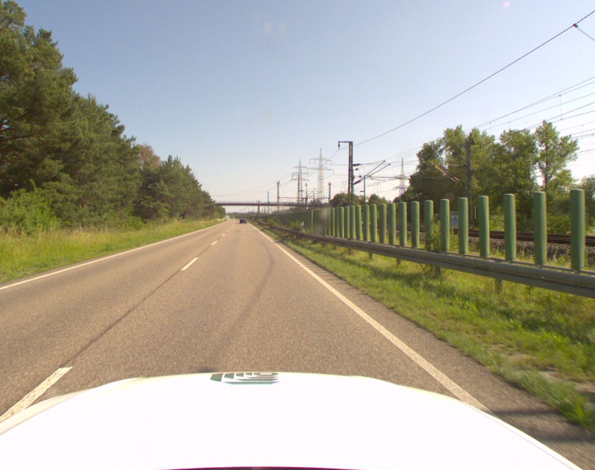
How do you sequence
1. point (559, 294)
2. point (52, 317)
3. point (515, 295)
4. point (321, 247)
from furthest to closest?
point (321, 247) > point (515, 295) > point (559, 294) > point (52, 317)

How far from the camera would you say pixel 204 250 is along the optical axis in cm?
1899

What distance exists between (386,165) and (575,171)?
27.3 meters

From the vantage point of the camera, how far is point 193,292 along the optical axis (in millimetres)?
8340

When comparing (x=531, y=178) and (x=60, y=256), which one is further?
(x=531, y=178)

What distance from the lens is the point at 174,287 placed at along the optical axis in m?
9.00

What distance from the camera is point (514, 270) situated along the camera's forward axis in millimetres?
7667

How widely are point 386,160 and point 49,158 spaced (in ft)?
121

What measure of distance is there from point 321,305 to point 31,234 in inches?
586

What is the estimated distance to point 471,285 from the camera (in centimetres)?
920

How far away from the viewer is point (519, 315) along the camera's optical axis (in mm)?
6765

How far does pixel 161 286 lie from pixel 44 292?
2.48 m

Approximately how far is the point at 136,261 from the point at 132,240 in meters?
13.8

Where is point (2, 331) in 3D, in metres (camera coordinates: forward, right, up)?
(5.31, -4.12, -1.34)

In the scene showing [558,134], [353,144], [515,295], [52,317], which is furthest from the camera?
[558,134]

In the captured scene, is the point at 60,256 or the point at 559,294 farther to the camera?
the point at 60,256

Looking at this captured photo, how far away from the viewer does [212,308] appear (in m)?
6.99

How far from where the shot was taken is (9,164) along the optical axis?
24.8m

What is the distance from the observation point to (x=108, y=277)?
10585mm

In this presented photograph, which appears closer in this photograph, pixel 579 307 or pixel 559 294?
pixel 579 307

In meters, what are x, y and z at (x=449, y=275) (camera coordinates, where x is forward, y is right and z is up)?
(10.44, 3.47, -0.92)

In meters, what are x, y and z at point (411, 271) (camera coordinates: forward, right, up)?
(11.18, 2.80, -0.90)

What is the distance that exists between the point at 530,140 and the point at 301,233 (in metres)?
48.4
